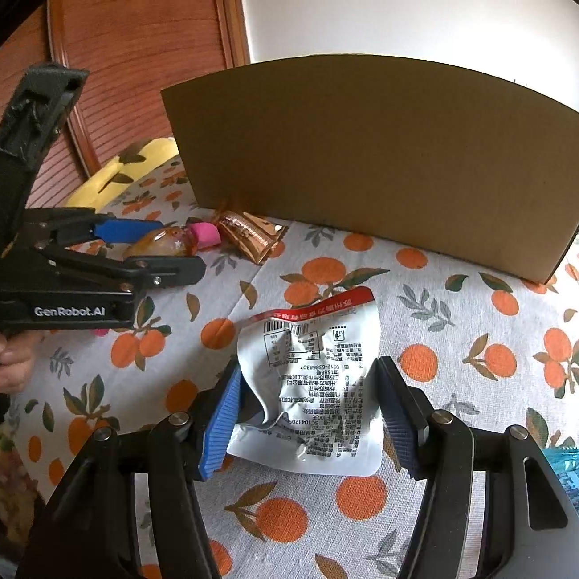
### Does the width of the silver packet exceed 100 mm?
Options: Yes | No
No

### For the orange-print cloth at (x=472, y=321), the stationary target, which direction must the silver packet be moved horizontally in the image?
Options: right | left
right

